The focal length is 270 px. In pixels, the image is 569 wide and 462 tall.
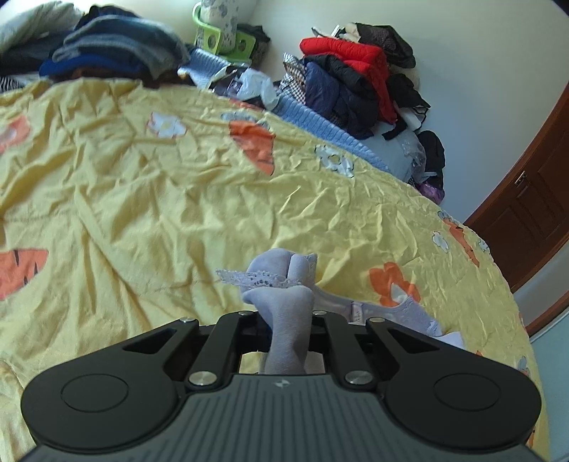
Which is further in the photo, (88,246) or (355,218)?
(355,218)

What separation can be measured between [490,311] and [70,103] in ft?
2.74

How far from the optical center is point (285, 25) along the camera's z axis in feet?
5.91

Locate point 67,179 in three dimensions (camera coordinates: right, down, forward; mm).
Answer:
(-216, -57, 199)

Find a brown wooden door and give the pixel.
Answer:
[533,213]

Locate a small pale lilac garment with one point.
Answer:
(284, 270)

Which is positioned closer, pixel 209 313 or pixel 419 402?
pixel 419 402

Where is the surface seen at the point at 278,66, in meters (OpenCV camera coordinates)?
(-0.029, -1.500, 2.007)

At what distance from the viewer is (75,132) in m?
0.23

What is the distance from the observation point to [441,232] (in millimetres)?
544

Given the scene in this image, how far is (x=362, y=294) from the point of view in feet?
0.94

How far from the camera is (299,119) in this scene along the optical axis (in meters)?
0.65

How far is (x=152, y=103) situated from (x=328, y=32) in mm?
2014

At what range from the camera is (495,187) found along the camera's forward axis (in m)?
1.55

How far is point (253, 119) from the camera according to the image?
47.5cm

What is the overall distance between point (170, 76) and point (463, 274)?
73.8 centimetres

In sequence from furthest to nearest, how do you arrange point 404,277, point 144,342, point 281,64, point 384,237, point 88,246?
1. point 281,64
2. point 384,237
3. point 404,277
4. point 88,246
5. point 144,342

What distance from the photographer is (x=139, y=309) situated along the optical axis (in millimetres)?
169

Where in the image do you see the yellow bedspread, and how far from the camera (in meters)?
[142,177], 0.244 meters

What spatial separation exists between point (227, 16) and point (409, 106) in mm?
1388
